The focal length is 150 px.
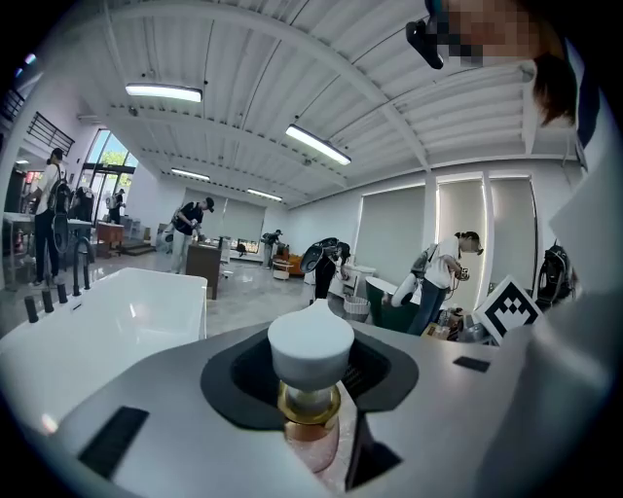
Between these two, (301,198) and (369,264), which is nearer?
(369,264)

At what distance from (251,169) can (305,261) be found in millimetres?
3211

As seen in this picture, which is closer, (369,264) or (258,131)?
(258,131)

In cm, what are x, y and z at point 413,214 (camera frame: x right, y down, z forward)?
(192.6, -64.0, 233.9)

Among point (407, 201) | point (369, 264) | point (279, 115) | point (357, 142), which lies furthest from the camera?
point (369, 264)

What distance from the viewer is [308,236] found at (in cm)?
497.0

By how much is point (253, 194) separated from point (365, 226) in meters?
3.902

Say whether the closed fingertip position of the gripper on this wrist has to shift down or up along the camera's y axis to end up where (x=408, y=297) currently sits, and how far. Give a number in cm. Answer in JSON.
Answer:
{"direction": "down", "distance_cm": 45.2}

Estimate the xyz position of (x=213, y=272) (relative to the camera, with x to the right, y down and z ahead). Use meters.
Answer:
(-1.333, 0.335, 1.840)

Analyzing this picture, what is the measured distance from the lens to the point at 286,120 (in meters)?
1.848

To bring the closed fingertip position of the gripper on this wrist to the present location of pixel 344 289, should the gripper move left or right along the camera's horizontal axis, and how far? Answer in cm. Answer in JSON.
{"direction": "right", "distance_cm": 67.9}

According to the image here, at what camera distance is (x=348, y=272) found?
273.3 cm

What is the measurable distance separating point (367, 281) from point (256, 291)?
79.15 inches

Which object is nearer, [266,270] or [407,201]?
[407,201]

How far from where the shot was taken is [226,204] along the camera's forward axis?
4.528 m

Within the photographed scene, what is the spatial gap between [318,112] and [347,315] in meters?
2.837

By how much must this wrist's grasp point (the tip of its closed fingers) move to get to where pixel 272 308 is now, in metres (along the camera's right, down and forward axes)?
(-0.554, 0.840, 1.954)

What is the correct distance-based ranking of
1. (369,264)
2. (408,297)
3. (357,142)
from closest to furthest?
1. (408,297)
2. (357,142)
3. (369,264)

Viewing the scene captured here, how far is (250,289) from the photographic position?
2.719m

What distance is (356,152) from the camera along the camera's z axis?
7.773 feet

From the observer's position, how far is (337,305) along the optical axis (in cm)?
265.1

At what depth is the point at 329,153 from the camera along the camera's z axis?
2.084 m

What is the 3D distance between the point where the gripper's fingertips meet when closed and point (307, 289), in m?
3.508

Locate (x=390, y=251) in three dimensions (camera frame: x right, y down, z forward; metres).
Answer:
(1.592, 0.046, 2.631)

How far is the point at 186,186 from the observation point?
3.960 m

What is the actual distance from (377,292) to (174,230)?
3442mm

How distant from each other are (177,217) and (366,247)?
370.5 centimetres
